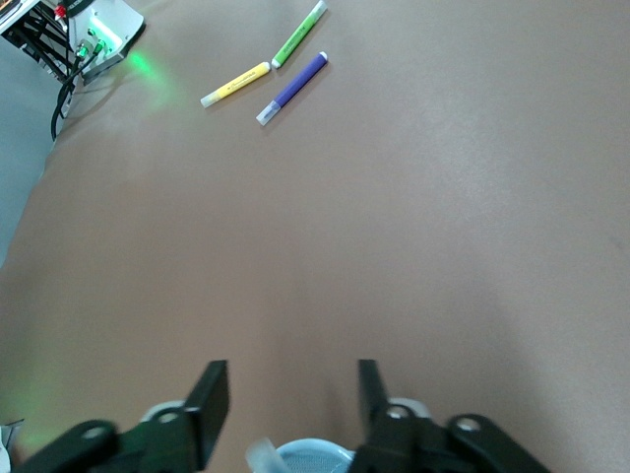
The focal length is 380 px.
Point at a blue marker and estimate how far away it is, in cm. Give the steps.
Pixel: (320, 59)
Edge pixels: (259, 121), (326, 54)
Size in the image = √((326 − 259)² + (121 − 54)²) = 95 px
Real size ≈ 13.1 cm
Distance from the camera = focal length × real size / size in the image = 380 × 13.1 / 95 = 52.4 cm
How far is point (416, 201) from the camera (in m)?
0.359
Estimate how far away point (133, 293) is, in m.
0.497
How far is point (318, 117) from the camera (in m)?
0.486
